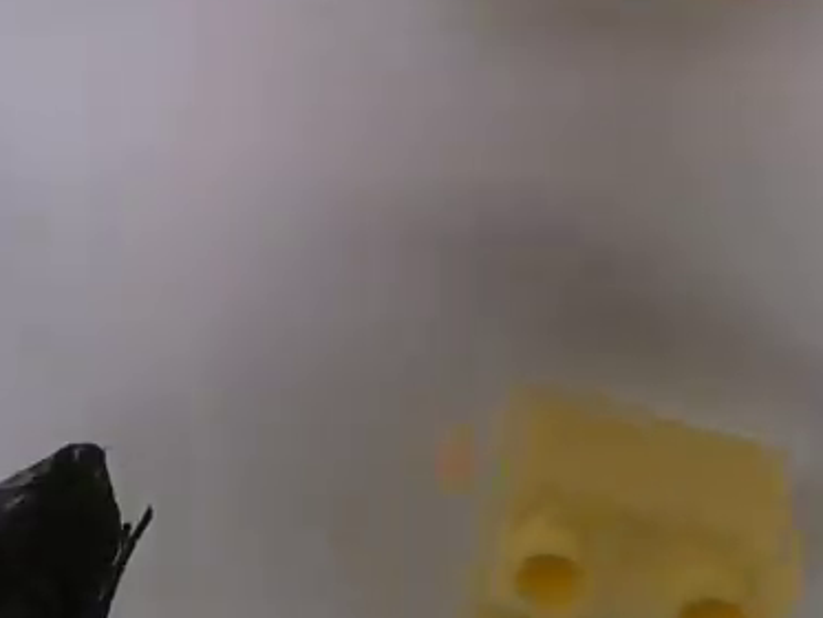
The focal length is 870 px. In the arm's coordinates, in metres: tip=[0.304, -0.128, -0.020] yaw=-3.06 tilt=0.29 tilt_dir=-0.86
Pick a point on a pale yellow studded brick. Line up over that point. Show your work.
Pale yellow studded brick: pixel (643, 561)
Spot straight below the gripper: (533, 497)
Offset right in the image ≈ 0.012 m
Offset up in the image ≈ -0.003 m
Image right, in the arm's axes = (cos(yaw), sin(yaw)) = (cos(-3.06), sin(-3.06)) = (-0.997, -0.082)
Image up, in the arm's axes = (-sin(yaw), cos(yaw)) = (0.082, -0.997)
Move = offset right × image right + offset up × image up = 0.012 × (-0.997, -0.082) + (-0.003) × (0.082, -0.997) = (-0.012, 0.002) m
New position = tip + move = (0.304, -0.128) + (-0.012, 0.002) = (0.292, -0.126) m
Length of the move = √((-0.012)² + 0.002²) = 0.012 m
Lined up before the move (within 0.02 m)? 0.012 < 0.02, so yes
